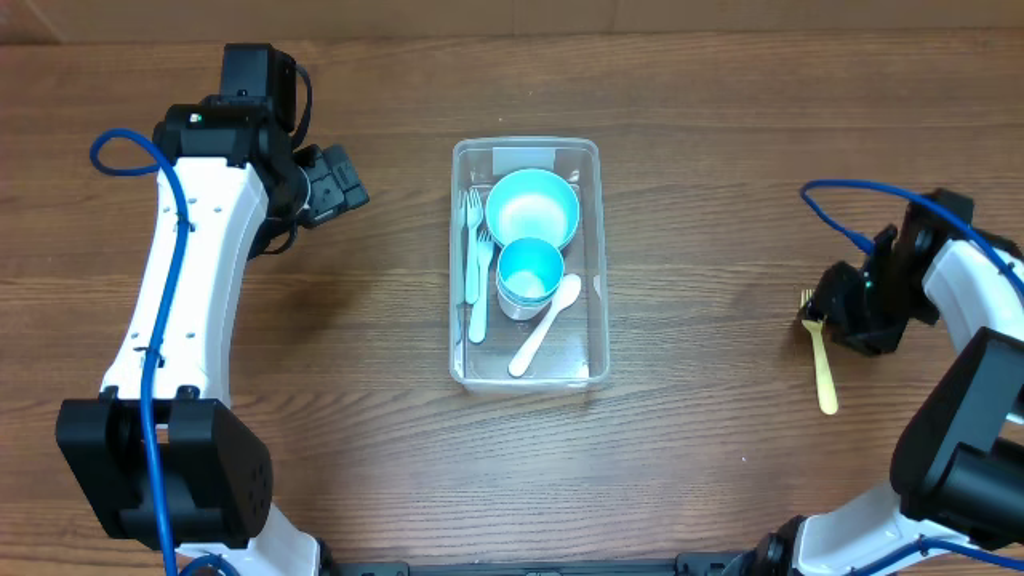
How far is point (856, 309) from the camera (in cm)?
78.6
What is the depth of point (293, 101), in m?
0.630
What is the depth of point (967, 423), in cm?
46.5
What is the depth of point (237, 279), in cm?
50.6
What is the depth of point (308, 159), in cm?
70.9
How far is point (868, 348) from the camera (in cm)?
82.4
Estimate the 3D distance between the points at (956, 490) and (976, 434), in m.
0.039
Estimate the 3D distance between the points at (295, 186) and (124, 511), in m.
0.298
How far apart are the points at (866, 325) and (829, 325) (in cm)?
4.1
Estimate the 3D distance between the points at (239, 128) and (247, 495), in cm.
25.3
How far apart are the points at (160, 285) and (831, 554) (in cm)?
56.9
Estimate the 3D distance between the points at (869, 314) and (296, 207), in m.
0.593
